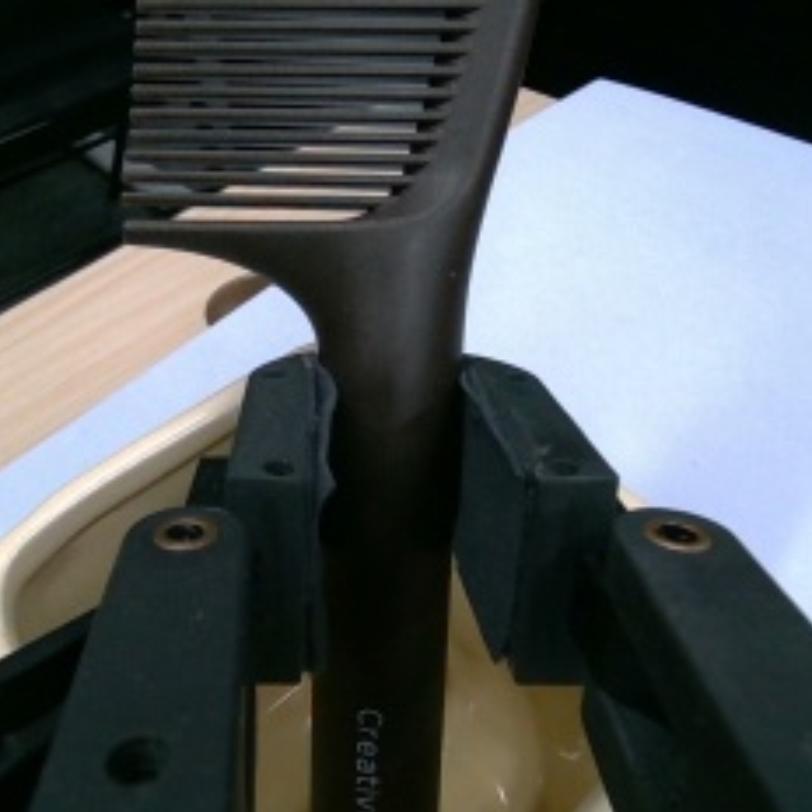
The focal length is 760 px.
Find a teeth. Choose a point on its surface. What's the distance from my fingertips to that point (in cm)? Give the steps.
Where the fingertips would meet: at (404, 433), depth ≈ 11.2 cm
Teeth: at (292, 92), depth ≈ 9.8 cm
Ahead = object depth - fingertip depth = 9.8 - 11.2 = -1.4 cm
Right of the fingertips ≈ -1.6 cm
Down from the fingertips ≈ -4.4 cm
Distance = sqrt(ahead^2 + right^2 + down^2) = sqrt((-1.4)^2 + (-1.6)^2 + (-4.4)^2) = 4.9 cm
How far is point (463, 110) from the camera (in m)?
0.097
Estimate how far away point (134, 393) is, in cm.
27.1
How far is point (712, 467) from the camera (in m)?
0.246
